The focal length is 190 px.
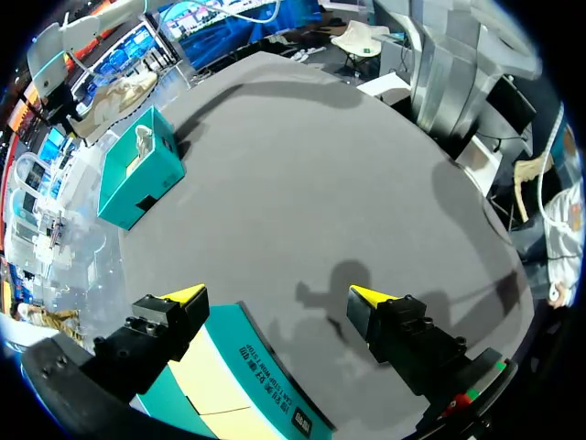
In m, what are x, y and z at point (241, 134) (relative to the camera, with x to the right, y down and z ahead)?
(-0.132, -0.247, 0.516)

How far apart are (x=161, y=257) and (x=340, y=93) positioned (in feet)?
2.308

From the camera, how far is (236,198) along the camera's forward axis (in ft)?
1.440

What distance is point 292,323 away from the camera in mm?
321

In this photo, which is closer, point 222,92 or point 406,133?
point 406,133

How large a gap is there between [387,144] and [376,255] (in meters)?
0.272

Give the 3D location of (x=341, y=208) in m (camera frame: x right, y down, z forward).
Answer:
(0.108, -0.022, 0.377)

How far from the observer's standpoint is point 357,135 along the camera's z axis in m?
0.429

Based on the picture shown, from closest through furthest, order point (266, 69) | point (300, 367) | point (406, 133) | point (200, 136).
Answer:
1. point (300, 367)
2. point (406, 133)
3. point (200, 136)
4. point (266, 69)

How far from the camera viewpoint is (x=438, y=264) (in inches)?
11.42

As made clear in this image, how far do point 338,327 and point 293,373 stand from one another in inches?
5.03

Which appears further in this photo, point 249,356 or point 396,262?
point 396,262

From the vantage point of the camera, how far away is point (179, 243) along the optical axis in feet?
1.424

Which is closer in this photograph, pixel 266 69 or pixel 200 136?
pixel 200 136

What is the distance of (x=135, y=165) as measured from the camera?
0.617 meters

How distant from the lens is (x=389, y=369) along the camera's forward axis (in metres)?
0.243

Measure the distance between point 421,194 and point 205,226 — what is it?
19.58 inches

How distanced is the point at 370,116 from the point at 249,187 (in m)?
0.376

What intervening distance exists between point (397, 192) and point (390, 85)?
2.848 feet

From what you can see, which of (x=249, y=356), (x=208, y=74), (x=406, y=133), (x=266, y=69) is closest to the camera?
(x=249, y=356)

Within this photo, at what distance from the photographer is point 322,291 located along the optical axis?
0.330m

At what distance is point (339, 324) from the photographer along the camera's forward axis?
30.3 cm

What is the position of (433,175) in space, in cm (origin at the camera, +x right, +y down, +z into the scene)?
(34.3, -10.2, 34.9)
